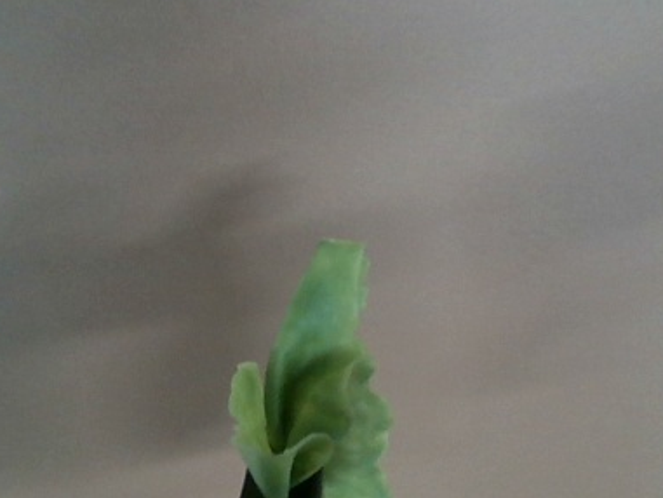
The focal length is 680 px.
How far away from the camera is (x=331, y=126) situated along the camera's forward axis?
24.0 cm

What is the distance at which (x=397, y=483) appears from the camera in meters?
0.331

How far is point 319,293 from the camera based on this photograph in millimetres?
156

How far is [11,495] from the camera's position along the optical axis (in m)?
0.321

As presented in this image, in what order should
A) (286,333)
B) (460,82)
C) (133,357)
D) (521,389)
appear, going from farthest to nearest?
1. (521,389)
2. (133,357)
3. (460,82)
4. (286,333)

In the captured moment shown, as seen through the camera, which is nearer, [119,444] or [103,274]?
[103,274]

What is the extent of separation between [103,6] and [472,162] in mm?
138

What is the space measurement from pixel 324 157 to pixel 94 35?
87mm

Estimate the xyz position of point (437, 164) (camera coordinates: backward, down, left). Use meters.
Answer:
(-0.249, -0.031, -0.039)

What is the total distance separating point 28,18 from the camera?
216mm

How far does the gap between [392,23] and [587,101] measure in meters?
0.076

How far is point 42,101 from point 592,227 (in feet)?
0.687

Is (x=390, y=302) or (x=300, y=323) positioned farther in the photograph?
(x=390, y=302)

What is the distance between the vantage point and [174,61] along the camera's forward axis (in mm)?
226

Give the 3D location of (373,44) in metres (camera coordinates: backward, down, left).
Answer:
(-0.227, -0.069, -0.014)

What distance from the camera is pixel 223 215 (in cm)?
25.4

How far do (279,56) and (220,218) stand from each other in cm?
6.5

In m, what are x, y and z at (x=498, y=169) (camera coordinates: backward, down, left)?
(-0.251, -0.030, -0.062)

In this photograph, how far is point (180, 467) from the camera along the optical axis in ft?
1.041

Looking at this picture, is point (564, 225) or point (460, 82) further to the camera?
point (564, 225)

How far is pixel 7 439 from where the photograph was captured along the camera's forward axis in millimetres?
303

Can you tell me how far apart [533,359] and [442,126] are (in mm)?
119

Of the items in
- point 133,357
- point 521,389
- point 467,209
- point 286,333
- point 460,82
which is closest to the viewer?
point 286,333
